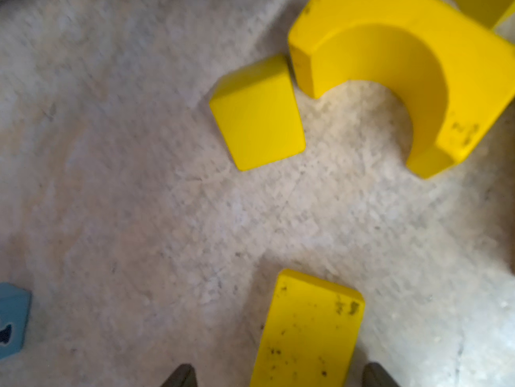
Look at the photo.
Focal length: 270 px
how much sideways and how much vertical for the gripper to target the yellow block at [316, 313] Right: 1.3 cm / up: 2.5 cm
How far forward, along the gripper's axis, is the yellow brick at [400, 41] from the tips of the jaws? 2.7 cm
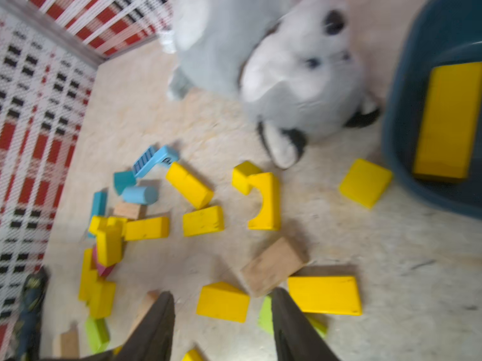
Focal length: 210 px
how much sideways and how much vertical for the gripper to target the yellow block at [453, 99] Right: 18.6 cm / up: 7.0 cm
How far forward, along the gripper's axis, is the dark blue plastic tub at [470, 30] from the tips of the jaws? 14.6 cm
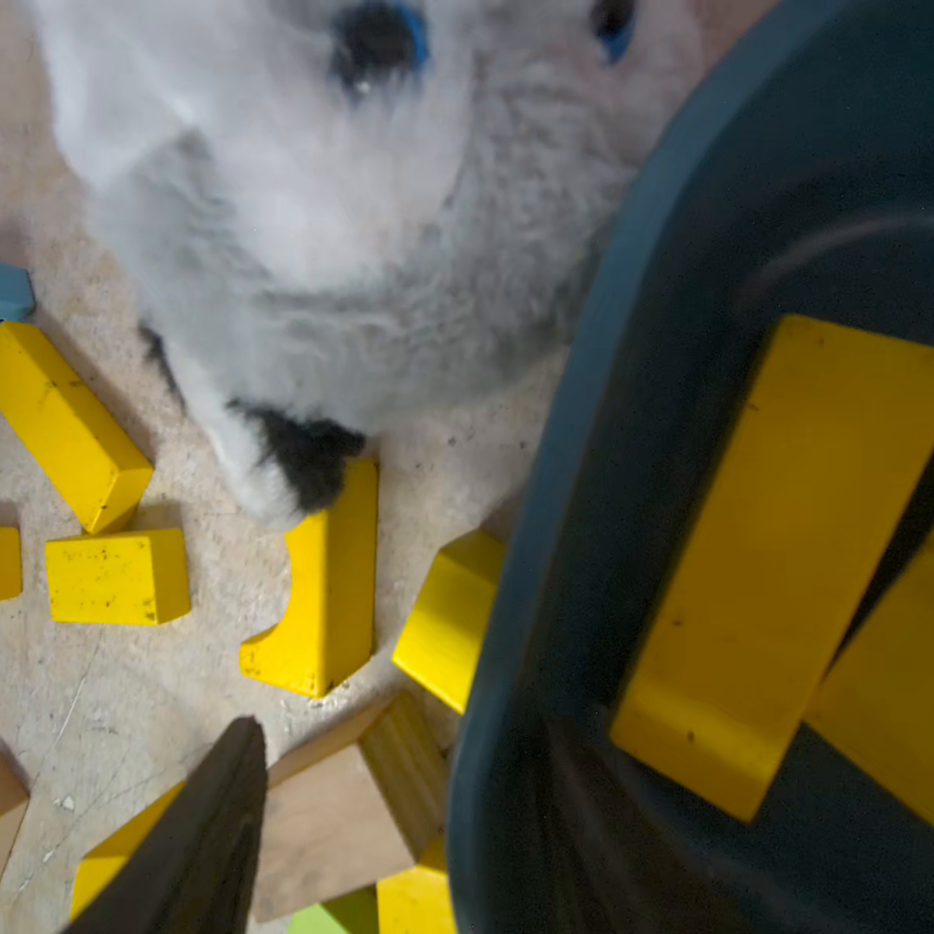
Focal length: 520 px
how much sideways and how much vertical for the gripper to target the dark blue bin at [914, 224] Right: 9.7 cm / up: 8.1 cm
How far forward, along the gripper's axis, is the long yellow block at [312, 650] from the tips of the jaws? 3.8 cm
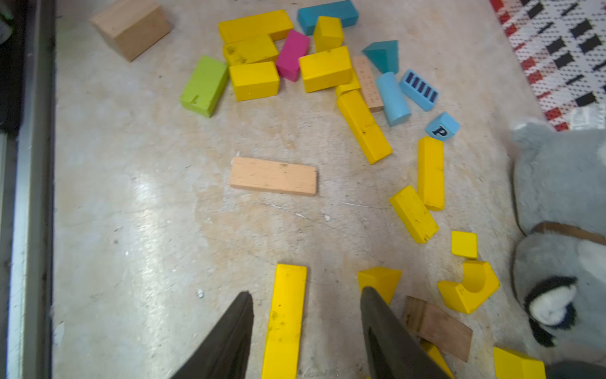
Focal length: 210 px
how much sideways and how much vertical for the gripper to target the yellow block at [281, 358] Left: 2.2 cm / down: 12.3 cm
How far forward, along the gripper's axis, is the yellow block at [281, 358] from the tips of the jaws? 4.2 cm
